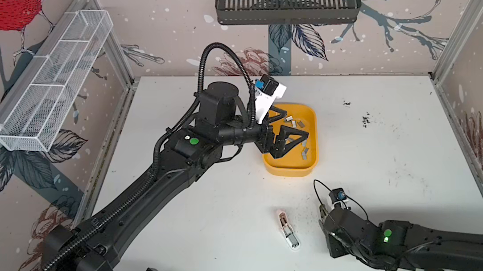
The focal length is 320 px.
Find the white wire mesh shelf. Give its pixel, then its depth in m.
(56, 73), 0.815 m
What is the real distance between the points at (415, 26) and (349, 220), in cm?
76.5
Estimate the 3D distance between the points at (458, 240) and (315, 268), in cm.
39.2
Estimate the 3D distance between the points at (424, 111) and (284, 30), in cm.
56.8
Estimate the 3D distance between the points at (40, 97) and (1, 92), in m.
0.07
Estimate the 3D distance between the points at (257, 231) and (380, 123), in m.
0.54
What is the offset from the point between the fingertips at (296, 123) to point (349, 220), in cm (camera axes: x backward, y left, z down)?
7.1, -10.0, 18.8
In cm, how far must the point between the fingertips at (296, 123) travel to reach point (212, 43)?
26.1
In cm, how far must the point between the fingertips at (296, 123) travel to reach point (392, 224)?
27.4
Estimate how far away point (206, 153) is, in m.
0.55
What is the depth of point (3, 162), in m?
0.70
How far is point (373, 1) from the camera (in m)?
1.04
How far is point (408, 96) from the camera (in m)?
1.17
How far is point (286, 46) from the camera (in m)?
1.18
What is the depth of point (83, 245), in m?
0.41
